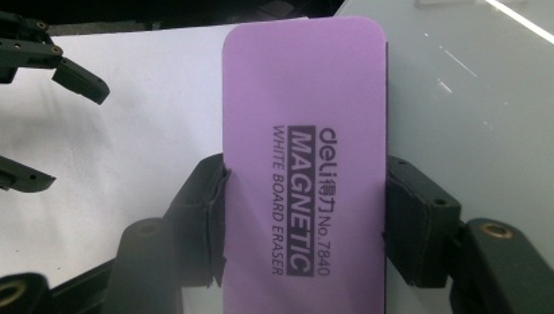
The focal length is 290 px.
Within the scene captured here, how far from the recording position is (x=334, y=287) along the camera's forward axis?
8.8 centimetres

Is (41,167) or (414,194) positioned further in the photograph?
(41,167)

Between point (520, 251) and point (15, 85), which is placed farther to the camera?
point (15, 85)

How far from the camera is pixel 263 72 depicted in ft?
0.296

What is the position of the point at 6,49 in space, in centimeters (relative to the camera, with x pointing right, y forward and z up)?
(-18.5, 19.7, 7.4)

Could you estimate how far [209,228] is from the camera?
0.072m

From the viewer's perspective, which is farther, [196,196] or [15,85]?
[15,85]

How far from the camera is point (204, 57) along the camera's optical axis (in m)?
0.375

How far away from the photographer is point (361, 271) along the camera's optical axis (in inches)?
3.41

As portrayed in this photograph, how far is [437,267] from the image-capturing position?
72 millimetres

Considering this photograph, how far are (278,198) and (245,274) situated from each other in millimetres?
26

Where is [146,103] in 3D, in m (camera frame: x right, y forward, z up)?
(-0.140, 0.312, 0.058)

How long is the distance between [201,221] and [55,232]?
21.7cm

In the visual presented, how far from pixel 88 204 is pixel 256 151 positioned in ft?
0.704

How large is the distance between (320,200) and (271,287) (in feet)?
0.102

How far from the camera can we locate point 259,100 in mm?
90

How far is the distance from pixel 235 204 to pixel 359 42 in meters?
0.061

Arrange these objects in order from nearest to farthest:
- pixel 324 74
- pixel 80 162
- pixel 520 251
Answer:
pixel 520 251 → pixel 324 74 → pixel 80 162

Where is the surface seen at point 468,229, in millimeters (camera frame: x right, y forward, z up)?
(43, 66, -16)

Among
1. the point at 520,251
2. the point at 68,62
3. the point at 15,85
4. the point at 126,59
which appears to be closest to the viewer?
the point at 520,251

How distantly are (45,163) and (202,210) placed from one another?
0.255 meters

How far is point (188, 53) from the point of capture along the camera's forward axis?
14.65 inches

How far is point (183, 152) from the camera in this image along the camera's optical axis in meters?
0.288
